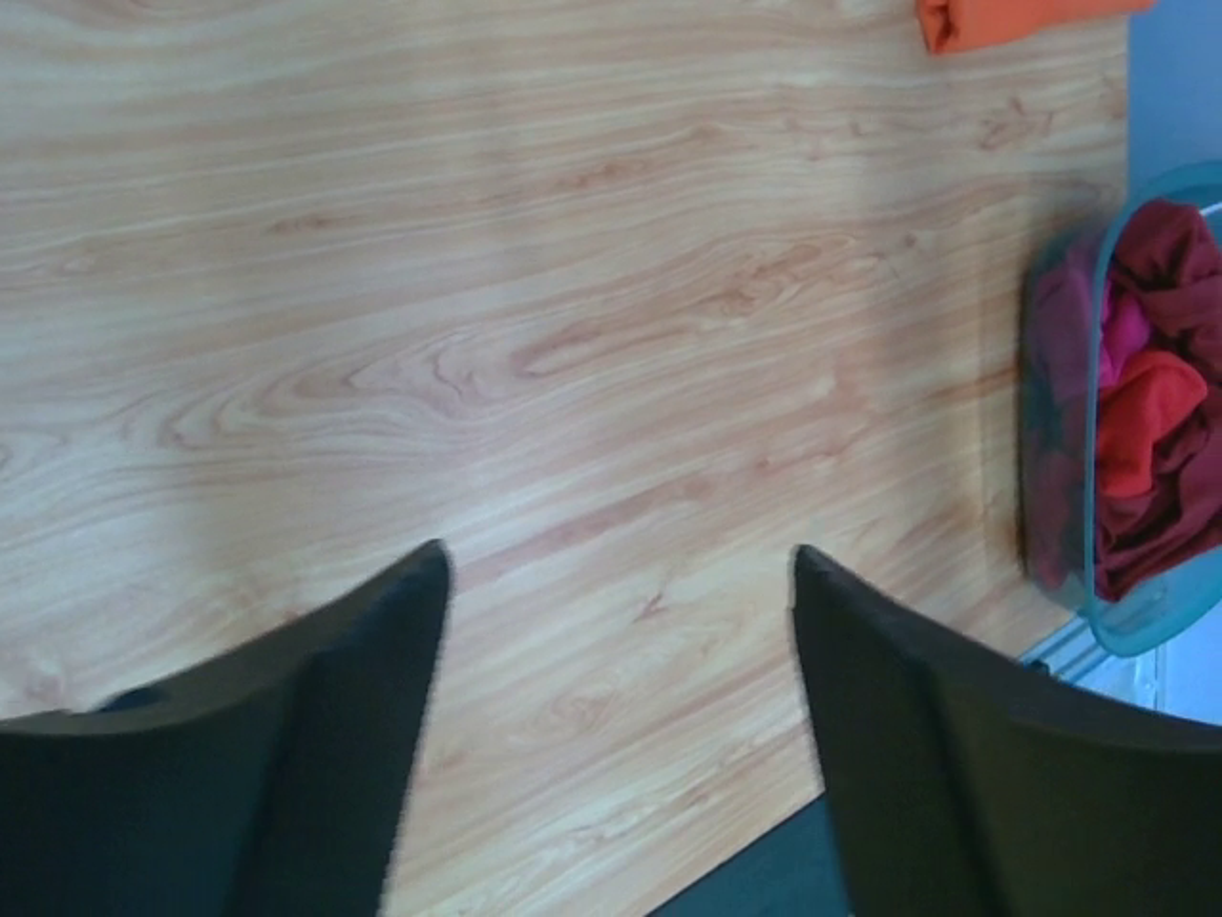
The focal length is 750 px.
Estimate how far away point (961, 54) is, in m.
0.489
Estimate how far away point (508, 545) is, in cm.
38.4
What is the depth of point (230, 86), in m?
0.291
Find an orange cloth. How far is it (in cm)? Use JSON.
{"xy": [1159, 390], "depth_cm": 49.6}
